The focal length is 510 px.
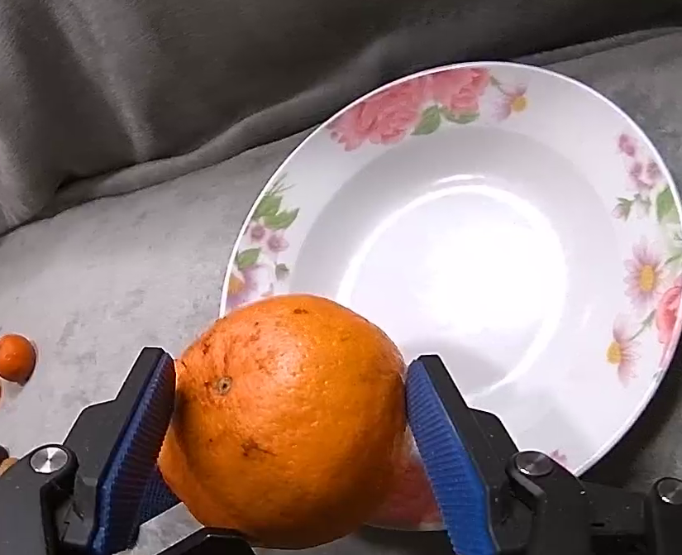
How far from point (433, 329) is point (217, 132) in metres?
0.200

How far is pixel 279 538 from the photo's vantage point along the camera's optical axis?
11.2cm

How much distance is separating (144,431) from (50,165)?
32.8 centimetres

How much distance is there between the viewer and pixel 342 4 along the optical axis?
0.214m

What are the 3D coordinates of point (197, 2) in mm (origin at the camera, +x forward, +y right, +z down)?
(208, -65, -129)

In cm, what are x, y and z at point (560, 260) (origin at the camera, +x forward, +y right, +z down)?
(17.1, 7.9, -0.5)

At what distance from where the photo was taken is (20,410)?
31.4cm

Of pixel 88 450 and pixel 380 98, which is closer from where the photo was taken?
pixel 88 450

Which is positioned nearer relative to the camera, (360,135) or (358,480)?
(358,480)

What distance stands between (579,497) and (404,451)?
59 millimetres

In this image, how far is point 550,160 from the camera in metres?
0.179

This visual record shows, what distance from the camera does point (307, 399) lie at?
112 mm

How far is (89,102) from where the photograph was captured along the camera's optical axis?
0.292 meters

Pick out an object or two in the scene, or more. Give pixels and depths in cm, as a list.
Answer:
- floral plate (657, 241): 13.8 cm

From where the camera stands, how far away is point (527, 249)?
0.592 ft

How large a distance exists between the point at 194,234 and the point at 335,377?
0.200 metres

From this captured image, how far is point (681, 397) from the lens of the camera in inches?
5.36
